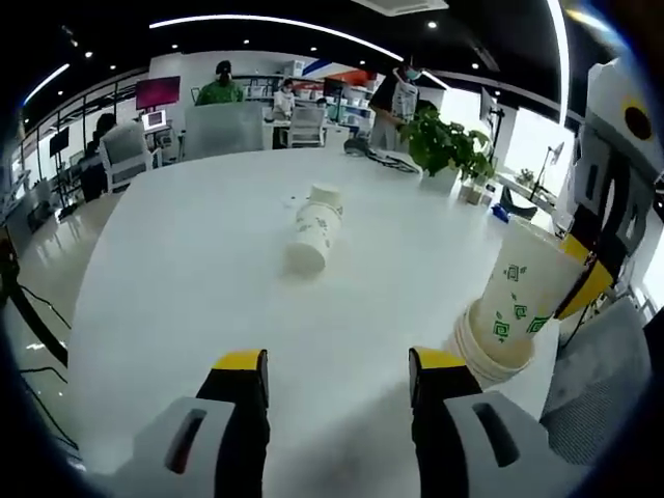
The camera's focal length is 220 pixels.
Prompt: which of the point at column 205, row 159 and the point at column 382, row 70 does the camera see from farther away
Response: point at column 382, row 70

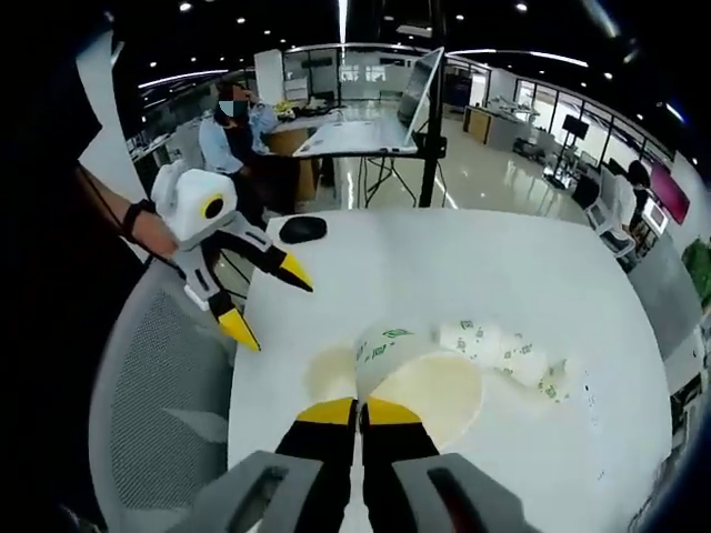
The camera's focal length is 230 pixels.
Prompt: which of the point at column 177, row 350 and the point at column 546, row 317 does the camera see from farther away
Response: point at column 546, row 317

